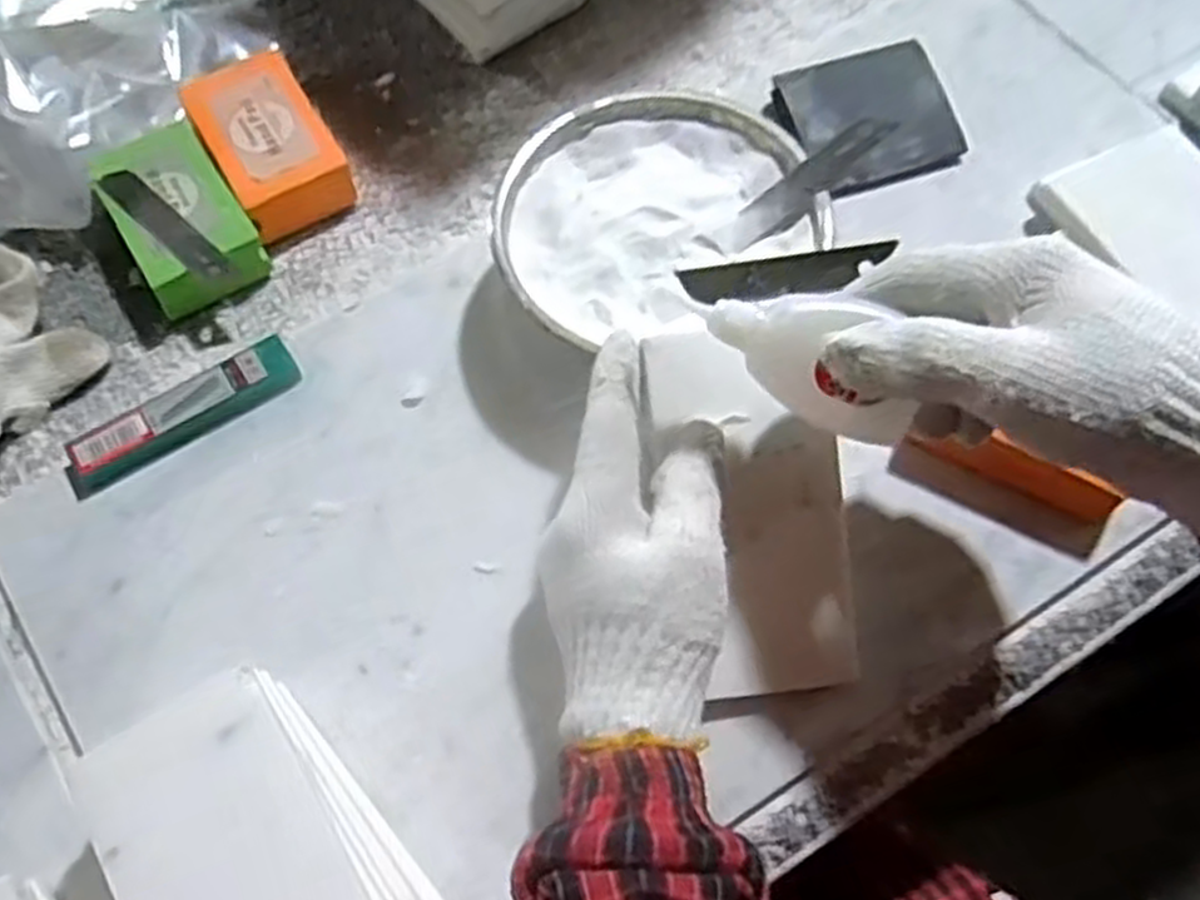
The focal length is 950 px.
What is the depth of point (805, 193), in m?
0.429
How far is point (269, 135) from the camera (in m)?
0.485
